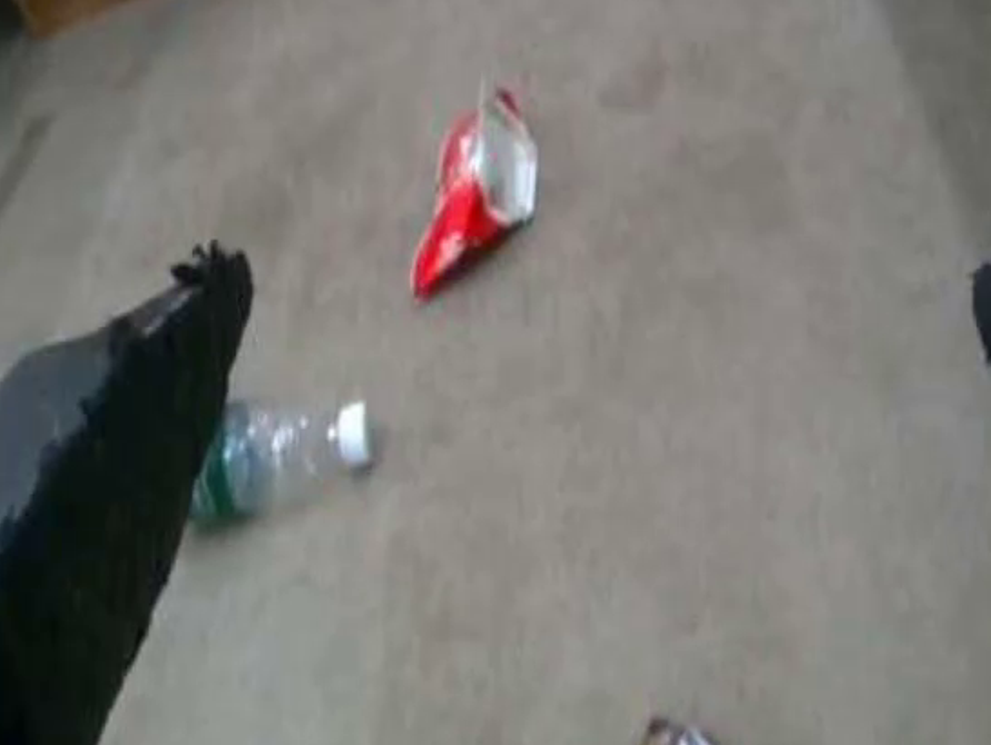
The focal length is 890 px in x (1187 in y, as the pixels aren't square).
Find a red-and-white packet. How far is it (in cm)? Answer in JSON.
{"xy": [489, 162], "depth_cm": 69.3}
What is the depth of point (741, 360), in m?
0.564
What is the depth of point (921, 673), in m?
0.425
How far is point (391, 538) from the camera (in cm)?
57.2
